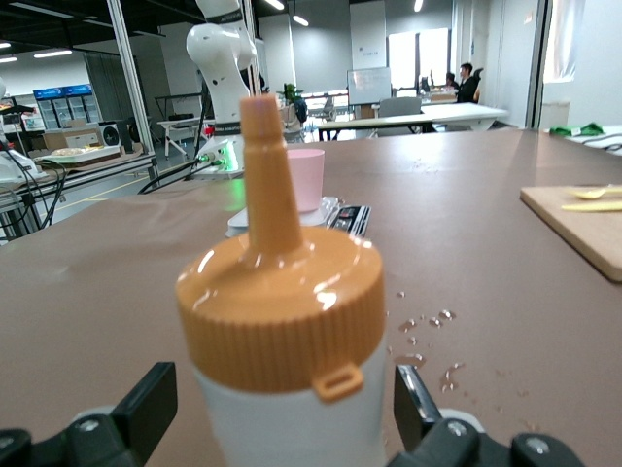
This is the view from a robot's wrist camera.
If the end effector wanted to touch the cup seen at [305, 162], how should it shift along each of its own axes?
Right: 4 millimeters; up: 117 millimeters; forward: 374 millimeters.
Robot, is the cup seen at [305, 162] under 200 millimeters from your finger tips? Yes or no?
No.
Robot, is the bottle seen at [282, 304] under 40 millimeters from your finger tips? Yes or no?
No.
